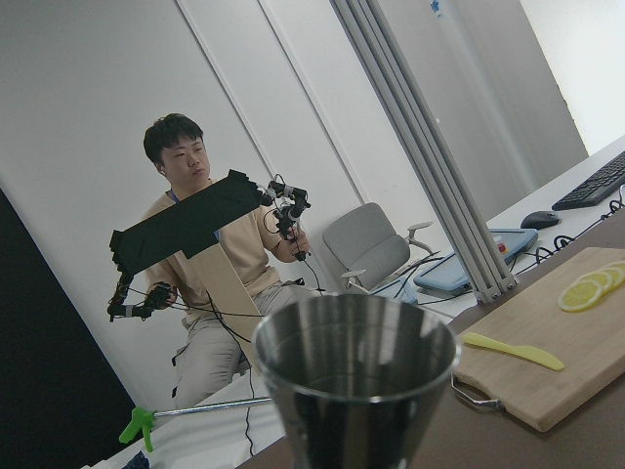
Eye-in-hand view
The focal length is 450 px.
Q: The surface at <167, 382> — depth (m)? No need to be exact. Digits only.
A: 2.4
Q: From the camera, how far is the surface at <195, 240> (m)? No need to be exact. Digits only.
A: 1.3
Q: From the viewpoint of this shot, is the surface at <62, 110> under 1 m away?
A: No.
